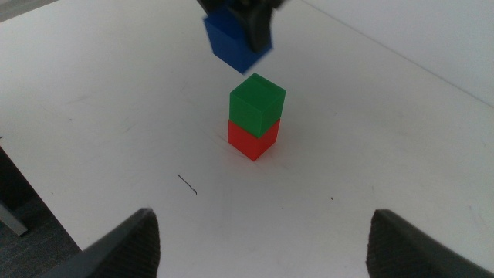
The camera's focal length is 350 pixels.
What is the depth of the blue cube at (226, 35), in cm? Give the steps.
Actual size ≈ 6.8 cm
Edge pixels: (205, 19), (259, 60)
Apparent size = √((259 - 205)² + (60 - 19)²) = 68 px
Depth = focal length × actual size / apparent size = 350 × 6.8 / 68 = 35.0 cm
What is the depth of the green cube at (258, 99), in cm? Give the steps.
Actual size ≈ 6.6 cm
Edge pixels: (241, 126), (270, 82)
Apparent size = √((270 - 241)² + (126 - 82)²) = 53 px
Depth = focal length × actual size / apparent size = 350 × 6.6 / 53 = 43.6 cm
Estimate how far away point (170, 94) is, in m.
0.544
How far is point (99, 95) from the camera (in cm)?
53.4
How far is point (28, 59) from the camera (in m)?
0.570
